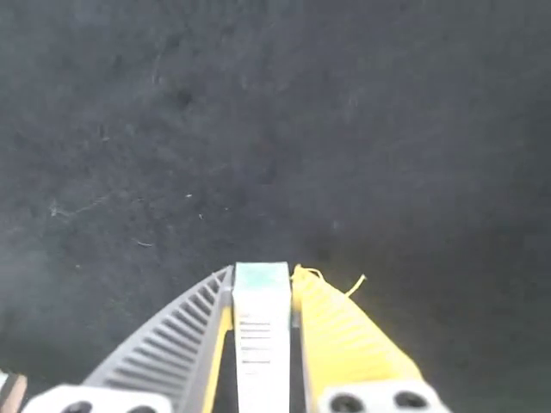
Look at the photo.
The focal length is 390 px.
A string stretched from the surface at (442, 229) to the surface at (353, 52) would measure 8.1 cm.
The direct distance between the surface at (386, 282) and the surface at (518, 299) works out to 6.0 cm.
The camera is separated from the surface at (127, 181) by 15.7 cm.
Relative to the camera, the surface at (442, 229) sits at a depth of 16.3 cm.
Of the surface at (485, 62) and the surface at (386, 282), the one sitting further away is the surface at (386, 282).
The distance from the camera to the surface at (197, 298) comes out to 11.4 cm.
